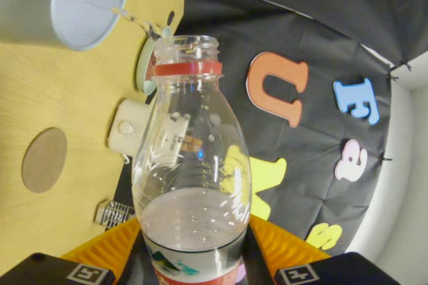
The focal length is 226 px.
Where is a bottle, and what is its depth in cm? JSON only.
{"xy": [191, 171], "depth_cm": 9.1}
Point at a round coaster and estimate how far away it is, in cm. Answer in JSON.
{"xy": [45, 159], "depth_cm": 26.8}
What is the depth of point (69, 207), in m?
0.371
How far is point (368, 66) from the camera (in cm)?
108.1
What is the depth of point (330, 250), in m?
0.970
